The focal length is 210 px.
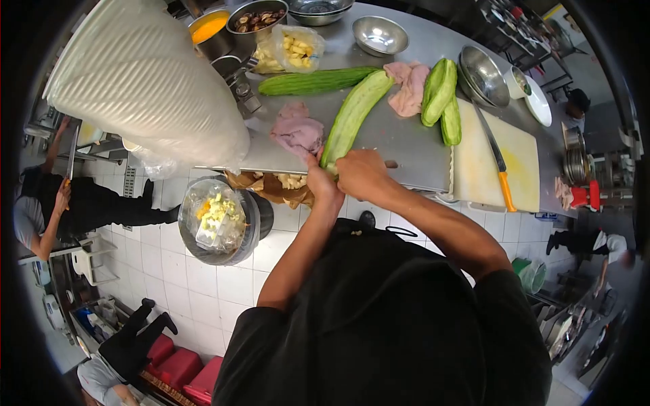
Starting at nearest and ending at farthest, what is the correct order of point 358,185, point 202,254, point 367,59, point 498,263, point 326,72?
point 498,263 → point 358,185 → point 326,72 → point 367,59 → point 202,254

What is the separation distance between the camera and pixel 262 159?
0.475 m

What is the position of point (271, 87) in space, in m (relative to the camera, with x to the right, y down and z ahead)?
(-0.151, -0.301, 0.450)

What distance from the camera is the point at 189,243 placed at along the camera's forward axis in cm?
74.9

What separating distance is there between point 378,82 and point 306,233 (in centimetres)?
43.6

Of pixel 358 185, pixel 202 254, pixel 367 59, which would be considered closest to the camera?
pixel 358 185

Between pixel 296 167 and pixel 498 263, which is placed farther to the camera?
pixel 296 167

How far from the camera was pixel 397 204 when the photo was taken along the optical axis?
313 millimetres

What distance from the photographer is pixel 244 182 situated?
2.154 feet

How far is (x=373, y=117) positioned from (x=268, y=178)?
415mm

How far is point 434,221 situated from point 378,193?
0.099 metres

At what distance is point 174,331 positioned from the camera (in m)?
1.165

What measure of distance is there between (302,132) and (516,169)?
0.682 m

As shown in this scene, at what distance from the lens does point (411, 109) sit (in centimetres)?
47.8

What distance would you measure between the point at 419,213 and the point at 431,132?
1.047 ft

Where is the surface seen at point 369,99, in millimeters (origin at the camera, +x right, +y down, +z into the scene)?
(99, -276, 477)

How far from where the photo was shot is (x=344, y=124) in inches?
18.31

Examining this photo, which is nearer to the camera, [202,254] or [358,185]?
[358,185]

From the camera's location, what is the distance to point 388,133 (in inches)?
19.50

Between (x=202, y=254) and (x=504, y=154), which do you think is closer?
(x=504, y=154)

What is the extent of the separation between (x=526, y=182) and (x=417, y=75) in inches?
20.53

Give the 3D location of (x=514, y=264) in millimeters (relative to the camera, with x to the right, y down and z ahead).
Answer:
(1913, 601, 1468)

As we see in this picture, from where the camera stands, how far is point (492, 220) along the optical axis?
1.434 m
